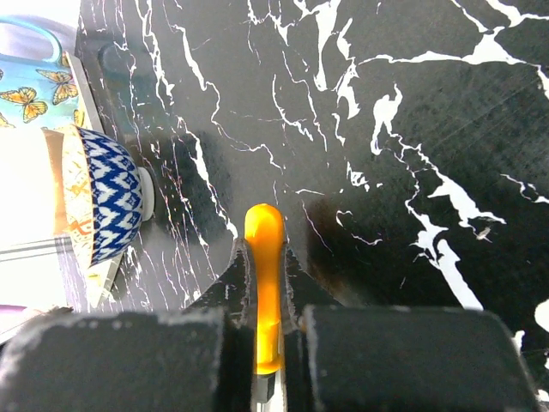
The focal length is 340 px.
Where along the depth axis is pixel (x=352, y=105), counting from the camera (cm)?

12.8

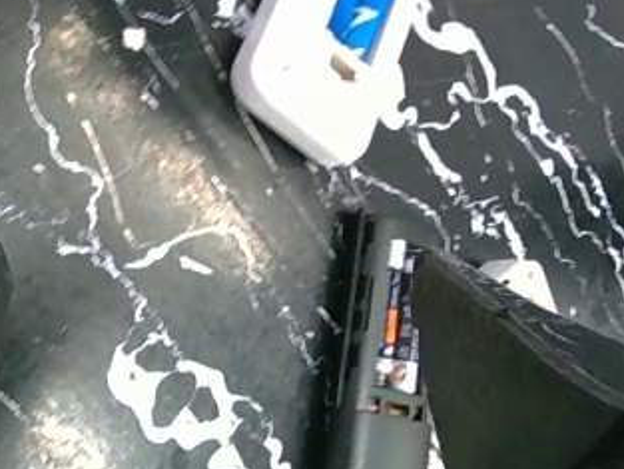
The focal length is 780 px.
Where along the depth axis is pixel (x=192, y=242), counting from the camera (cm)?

21.5

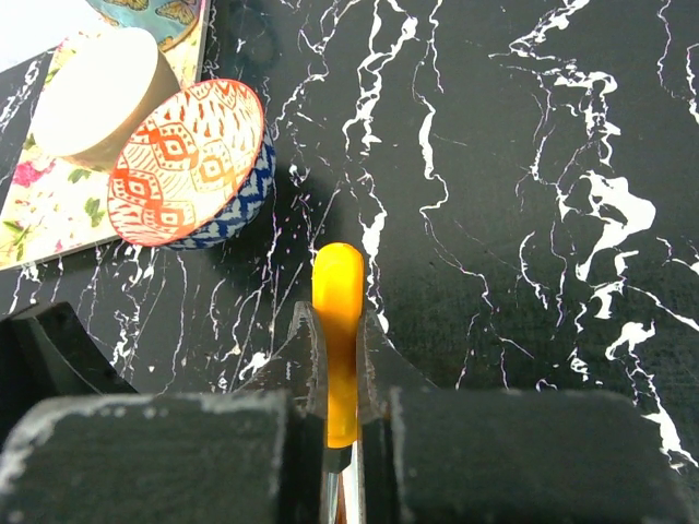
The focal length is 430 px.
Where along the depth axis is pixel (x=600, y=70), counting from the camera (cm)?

23.4

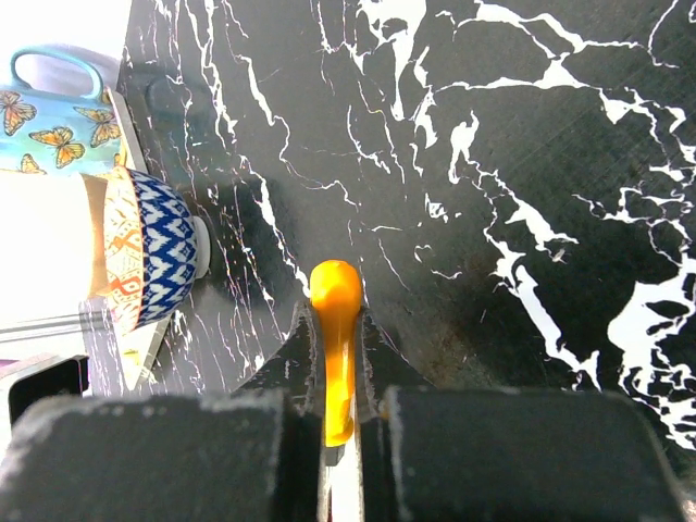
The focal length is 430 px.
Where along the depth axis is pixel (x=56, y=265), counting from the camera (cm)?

72.9

